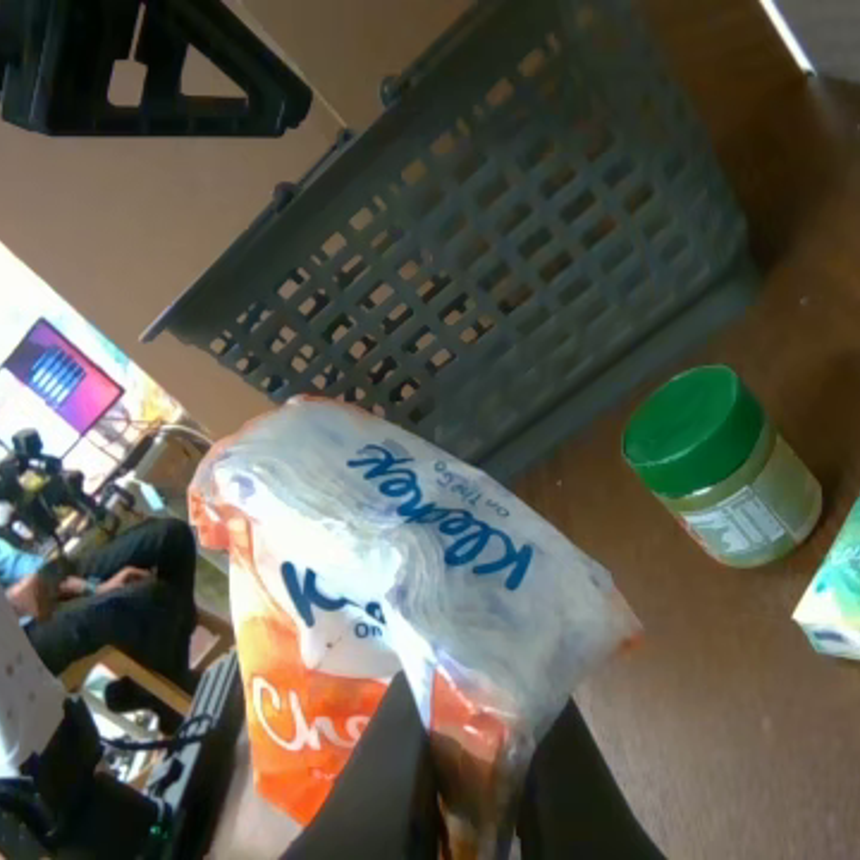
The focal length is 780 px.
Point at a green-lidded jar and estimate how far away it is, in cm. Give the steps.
Location: (713, 462)
Opposite edges: (657, 390), (792, 548)
Size in pixels = sqrt((792 - 657)^2 + (548 - 390)^2) = 208 px
Real size ≈ 10.0 cm
Depth = focal length * real size / size in pixels = 780 * 10.0 / 208 = 37.5 cm
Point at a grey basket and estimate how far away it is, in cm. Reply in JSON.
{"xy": [495, 259], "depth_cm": 54.2}
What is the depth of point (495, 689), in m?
0.075
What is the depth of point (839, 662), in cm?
32.0
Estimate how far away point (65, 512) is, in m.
2.321
